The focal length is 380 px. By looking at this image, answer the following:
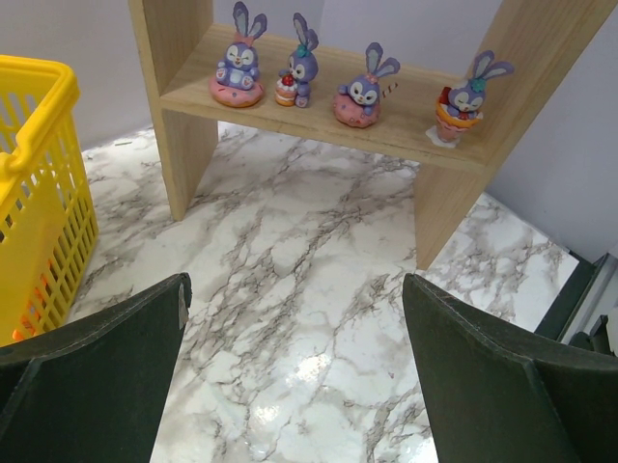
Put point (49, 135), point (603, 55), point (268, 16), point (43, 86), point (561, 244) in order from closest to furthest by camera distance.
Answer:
1. point (49, 135)
2. point (43, 86)
3. point (603, 55)
4. point (561, 244)
5. point (268, 16)

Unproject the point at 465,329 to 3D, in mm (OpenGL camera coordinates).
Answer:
(37, -22, -90)

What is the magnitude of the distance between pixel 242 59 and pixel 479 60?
24.2 centimetres

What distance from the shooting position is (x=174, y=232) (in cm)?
56.5

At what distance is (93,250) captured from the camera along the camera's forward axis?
20.62 inches

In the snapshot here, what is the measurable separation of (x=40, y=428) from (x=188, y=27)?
1.601 ft

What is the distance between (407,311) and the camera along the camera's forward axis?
14.4 cm

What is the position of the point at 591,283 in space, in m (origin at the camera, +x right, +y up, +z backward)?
(0.475, -0.080, -0.635)

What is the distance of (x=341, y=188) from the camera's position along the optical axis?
0.678 metres

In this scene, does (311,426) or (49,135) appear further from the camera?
(311,426)

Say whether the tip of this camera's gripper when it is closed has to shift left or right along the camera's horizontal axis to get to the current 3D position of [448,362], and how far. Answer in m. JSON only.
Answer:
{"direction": "right", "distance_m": 0.043}

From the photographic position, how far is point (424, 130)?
0.450 metres

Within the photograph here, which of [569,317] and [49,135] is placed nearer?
[49,135]

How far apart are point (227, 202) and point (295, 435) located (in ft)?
1.187

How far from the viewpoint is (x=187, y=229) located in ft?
1.881

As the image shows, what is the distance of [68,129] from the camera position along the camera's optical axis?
1.301 ft

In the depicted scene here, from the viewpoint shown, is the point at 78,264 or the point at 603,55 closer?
the point at 78,264

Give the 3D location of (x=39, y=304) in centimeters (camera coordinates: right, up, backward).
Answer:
(-27.6, -6.9, -37.8)

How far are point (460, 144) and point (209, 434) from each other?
43.5cm

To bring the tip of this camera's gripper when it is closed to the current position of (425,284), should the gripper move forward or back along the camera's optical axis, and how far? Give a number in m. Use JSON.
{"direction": "back", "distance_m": 0.021}

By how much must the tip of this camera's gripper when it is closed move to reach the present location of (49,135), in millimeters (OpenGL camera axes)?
(-229, 109, -187)

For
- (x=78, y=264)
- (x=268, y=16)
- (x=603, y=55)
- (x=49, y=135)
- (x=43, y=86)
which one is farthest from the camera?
(x=268, y=16)

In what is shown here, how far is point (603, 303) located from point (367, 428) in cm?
45.7

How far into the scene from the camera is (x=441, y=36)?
2.266 ft

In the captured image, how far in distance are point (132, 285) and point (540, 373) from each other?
52.4cm

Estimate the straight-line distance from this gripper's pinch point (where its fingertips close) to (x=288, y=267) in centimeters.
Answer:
41.2

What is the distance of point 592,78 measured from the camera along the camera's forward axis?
56.2 cm
